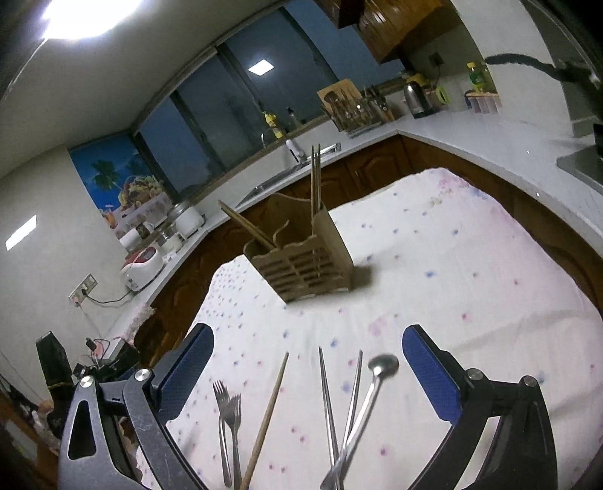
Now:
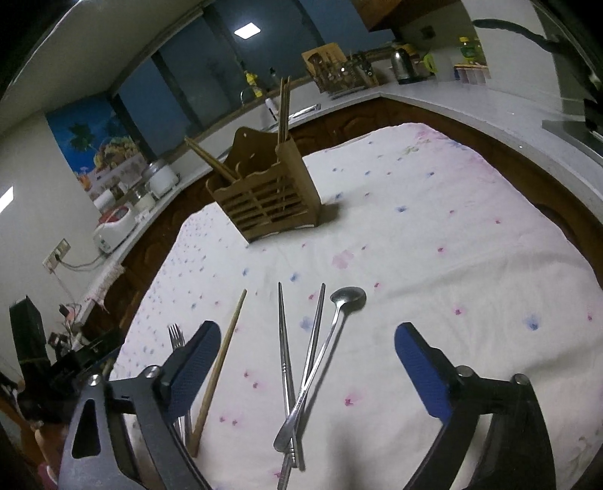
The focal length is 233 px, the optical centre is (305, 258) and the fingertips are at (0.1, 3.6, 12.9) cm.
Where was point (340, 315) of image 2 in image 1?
[376, 381]
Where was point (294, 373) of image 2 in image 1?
[337, 431]
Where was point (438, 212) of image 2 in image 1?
[463, 275]
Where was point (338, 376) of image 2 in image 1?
[375, 433]
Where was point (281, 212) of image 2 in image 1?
[317, 278]
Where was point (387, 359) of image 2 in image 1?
[415, 419]
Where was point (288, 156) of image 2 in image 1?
[323, 227]
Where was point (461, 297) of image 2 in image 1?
[481, 362]
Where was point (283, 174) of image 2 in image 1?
[319, 246]
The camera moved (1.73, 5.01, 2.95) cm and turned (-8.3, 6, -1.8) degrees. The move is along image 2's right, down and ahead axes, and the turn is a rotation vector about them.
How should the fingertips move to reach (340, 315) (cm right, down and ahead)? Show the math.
Match in image 1: (376, 381)
Lens distortion: too large to triangulate
Depth by eye ~ 22.8 cm
Right of the camera ~ 3.5 cm
Down from the camera ~ 5.8 cm
Offset = (right, down, depth) - fingertips = (3.5, 5.8, 22.8) - (0.1, 3.6, 12.9) = (3.4, 2.2, 9.9) cm
Between the fingers? no
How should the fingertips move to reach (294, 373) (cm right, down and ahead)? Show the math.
Match in image 1: (337, 431)
Lens distortion: too large to triangulate
Depth by eye ~ 20.1 cm
Right of the camera ~ -1.1 cm
Down from the camera ~ 11.0 cm
Offset = (right, down, depth) - fingertips = (-1.1, 11.0, 20.1) - (0.1, 3.6, 12.9) = (-1.2, 7.4, 7.2) cm
Between the fingers? no
